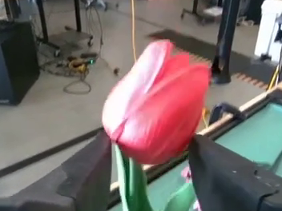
The red tulip at 157,100 sits 4 inches from the camera.
